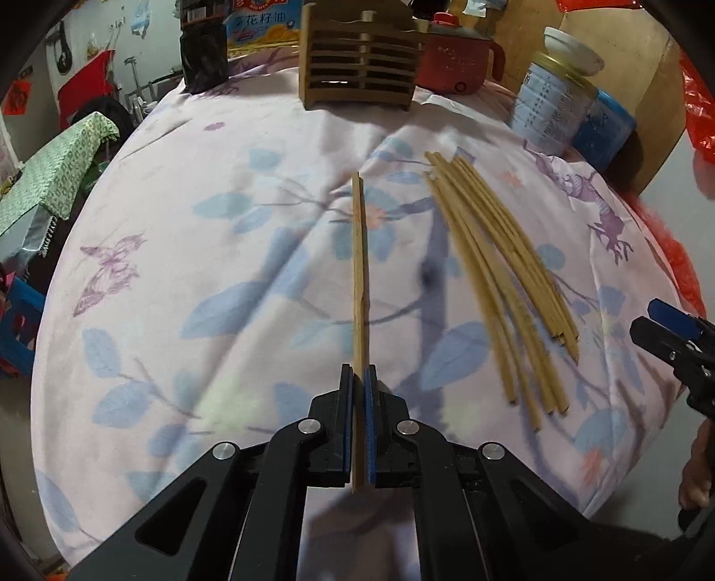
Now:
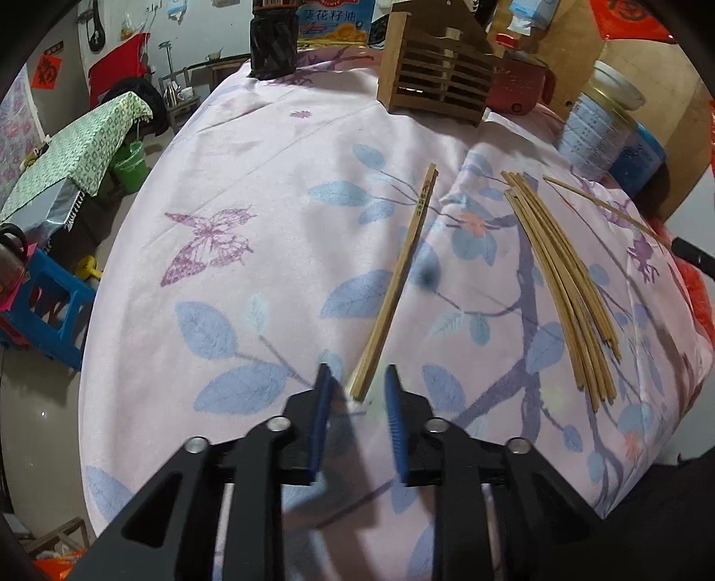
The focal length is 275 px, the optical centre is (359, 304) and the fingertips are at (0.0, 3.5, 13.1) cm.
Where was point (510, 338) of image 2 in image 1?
[398, 347]
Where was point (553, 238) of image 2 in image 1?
[482, 219]
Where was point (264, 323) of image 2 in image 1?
[139, 345]
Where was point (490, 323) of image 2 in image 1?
[369, 331]
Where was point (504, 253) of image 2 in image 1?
[404, 244]
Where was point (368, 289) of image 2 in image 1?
[227, 304]
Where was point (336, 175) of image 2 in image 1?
[224, 186]
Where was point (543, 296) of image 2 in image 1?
[459, 290]
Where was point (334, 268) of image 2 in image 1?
[201, 286]
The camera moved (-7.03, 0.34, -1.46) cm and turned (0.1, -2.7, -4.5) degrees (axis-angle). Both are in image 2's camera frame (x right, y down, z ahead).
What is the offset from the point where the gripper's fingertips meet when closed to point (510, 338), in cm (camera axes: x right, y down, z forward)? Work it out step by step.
Same point in image 1: (398, 347)
Lens distortion: too large to triangulate
Depth ≈ 15.5 cm
Right of the camera ≈ 9.5 cm
Down from the camera ≈ 2.1 cm
Offset = (right, down, depth) - fingertips = (9.5, 2.1, 15.5) - (0.0, 3.5, 13.1) = (9.5, -1.4, 2.4) cm
Would closing now pinch that exact spot? no
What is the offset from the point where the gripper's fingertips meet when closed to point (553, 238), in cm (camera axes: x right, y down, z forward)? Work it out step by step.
Same point in image 1: (482, 219)
Lens distortion: too large to triangulate
Depth ≈ 20.9 cm
Right of the camera ≈ 18.4 cm
Down from the camera ≈ -6.3 cm
Offset = (right, down, depth) - fingertips = (18.4, -6.3, 20.9) - (0.0, 3.5, 13.1) = (18.4, -9.8, 7.8) cm
Would closing now pinch that exact spot? no
